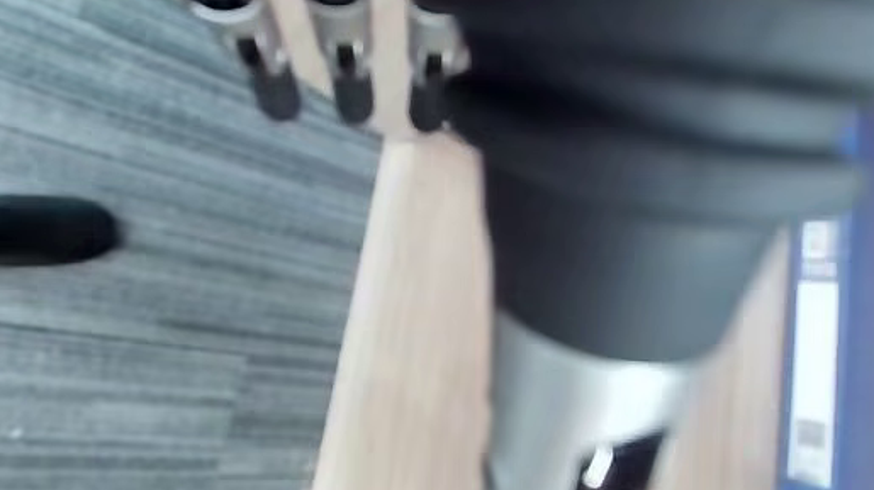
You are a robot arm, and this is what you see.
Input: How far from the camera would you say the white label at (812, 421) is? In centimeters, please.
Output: 33.9 centimeters
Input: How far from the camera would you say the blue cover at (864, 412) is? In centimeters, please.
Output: 34.3 centimeters
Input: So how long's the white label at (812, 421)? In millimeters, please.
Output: 131 millimeters
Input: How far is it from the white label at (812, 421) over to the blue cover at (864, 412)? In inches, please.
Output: 1.5 inches
